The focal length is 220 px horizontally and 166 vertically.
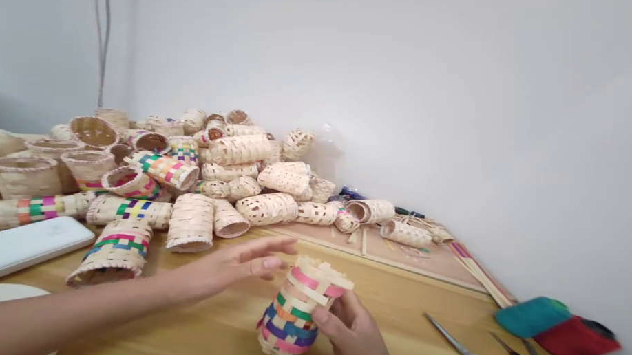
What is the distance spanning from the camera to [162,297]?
16.1 centimetres

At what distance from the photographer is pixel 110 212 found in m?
0.289

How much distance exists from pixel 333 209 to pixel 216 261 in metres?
0.357

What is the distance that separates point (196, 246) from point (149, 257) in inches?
2.90

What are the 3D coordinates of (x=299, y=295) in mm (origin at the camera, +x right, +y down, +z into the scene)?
(-16, 156, 205)

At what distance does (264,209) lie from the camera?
0.407m

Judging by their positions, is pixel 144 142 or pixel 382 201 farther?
pixel 382 201

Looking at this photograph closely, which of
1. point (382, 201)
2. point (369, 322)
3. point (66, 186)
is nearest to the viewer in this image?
point (369, 322)

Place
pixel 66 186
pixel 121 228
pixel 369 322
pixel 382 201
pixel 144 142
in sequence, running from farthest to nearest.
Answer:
1. pixel 382 201
2. pixel 144 142
3. pixel 66 186
4. pixel 121 228
5. pixel 369 322

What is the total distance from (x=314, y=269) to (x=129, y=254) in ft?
0.732

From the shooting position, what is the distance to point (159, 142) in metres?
0.458

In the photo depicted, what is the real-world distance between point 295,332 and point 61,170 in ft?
1.514

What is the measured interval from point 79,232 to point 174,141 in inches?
10.50

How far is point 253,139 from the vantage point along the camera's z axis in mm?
465

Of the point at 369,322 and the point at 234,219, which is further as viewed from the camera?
the point at 234,219

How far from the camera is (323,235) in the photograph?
20.08 inches

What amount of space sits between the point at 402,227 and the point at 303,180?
0.312 metres

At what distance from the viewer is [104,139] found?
17.31 inches

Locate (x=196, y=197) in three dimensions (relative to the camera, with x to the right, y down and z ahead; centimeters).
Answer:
(-19.7, 4.4, 33.5)

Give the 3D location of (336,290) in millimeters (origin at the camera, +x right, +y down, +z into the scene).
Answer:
(20, 152, 212)

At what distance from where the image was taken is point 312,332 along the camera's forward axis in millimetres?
200

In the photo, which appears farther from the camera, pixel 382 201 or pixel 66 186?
pixel 382 201

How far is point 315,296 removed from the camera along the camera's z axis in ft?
0.650
